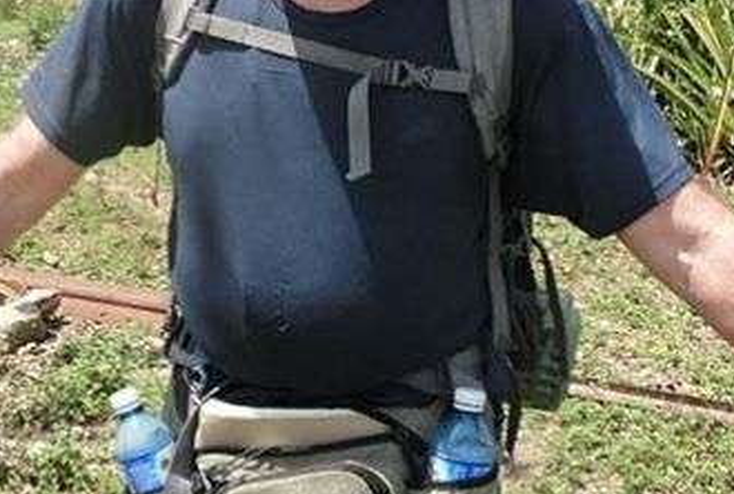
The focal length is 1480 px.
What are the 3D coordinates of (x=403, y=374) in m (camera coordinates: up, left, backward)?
(-0.17, -0.05, -2.03)

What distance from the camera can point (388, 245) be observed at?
1933mm

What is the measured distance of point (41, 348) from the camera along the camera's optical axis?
4792mm

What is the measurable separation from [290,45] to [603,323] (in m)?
4.20

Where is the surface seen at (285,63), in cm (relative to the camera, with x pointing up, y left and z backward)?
(24, 11, -192)

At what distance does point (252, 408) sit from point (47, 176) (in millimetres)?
444

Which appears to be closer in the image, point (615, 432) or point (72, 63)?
point (72, 63)

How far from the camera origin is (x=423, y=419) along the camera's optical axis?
80.9 inches

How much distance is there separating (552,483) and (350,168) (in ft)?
8.75

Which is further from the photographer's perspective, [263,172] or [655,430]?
[655,430]

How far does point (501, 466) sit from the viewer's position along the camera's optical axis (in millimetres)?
2110

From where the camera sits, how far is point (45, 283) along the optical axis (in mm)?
5413

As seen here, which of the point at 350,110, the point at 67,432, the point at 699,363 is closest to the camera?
the point at 350,110

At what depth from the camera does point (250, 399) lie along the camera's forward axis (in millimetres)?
2084

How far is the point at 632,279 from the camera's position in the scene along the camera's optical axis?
6.56 m

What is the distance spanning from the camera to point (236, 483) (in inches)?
80.0

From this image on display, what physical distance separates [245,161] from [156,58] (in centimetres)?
21

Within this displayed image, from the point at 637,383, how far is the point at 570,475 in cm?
96

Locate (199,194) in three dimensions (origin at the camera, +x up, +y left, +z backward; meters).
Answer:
(0.07, 0.23, -2.00)

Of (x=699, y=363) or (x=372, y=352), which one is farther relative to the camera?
(x=699, y=363)

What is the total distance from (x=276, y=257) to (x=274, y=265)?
1 centimetres

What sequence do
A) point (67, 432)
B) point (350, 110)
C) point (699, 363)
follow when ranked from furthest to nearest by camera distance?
point (699, 363)
point (67, 432)
point (350, 110)

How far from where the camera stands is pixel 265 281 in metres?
1.95
